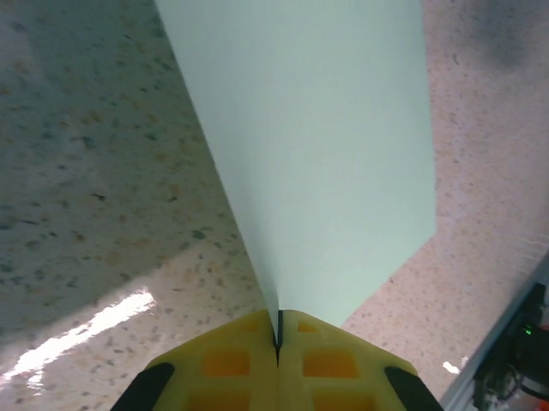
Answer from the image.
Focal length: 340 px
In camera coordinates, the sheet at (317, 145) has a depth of 0.148 meters.
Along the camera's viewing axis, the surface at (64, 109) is 0.085 meters out.
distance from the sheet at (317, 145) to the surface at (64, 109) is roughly 0.096 meters
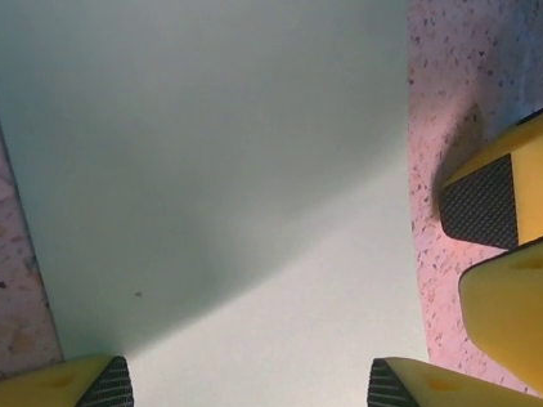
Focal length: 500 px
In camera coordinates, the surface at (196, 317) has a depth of 0.102 meters.
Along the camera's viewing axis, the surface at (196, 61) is 0.089 meters out.
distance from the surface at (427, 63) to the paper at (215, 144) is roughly 0.068 meters
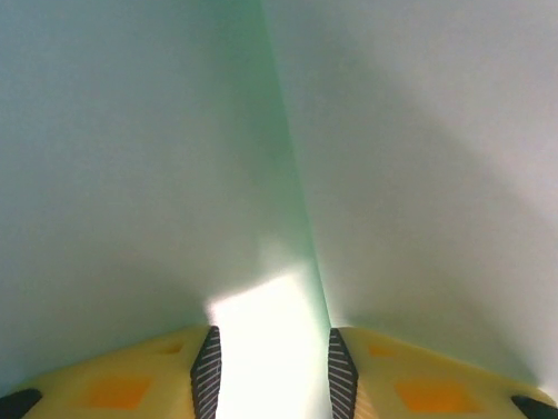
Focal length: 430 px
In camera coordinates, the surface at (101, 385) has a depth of 0.066 meters.
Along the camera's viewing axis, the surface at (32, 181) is 0.057 meters out.
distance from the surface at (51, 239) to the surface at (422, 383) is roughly 0.060 meters
